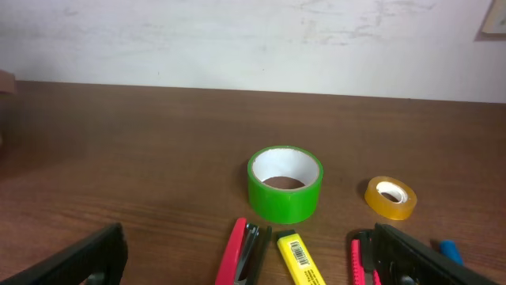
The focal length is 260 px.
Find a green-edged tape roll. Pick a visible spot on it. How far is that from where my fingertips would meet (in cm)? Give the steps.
Where the fingertips would meet: at (250, 235), depth ~ 9.5 cm
Green-edged tape roll: at (285, 206), depth ~ 27.9 cm
Ahead = object depth - fingertip depth = 27.9 - 9.5 = 18.4 cm
Right of the fingertips ~ 3.8 cm
Down from the fingertips ~ 3.5 cm
Total distance = sqrt(ahead**2 + right**2 + down**2) = sqrt(18.4**2 + 3.8**2 + 3.5**2) = 19.1 cm
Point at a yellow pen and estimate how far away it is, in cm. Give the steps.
Position in the image: (304, 272)
Edge pixels: (286, 266), (309, 255)
Size in pixels = sqrt((309 - 286)**2 + (266 - 255)**2) = 25 px
Real size ~ 2.4 cm
Distance = focal length * real size / size in pixels = 260 * 2.4 / 25 = 25.0 cm
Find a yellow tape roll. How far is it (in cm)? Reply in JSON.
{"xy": [385, 187], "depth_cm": 32.4}
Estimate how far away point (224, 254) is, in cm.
26.5
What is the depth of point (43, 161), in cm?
40.3
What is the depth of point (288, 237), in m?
0.265
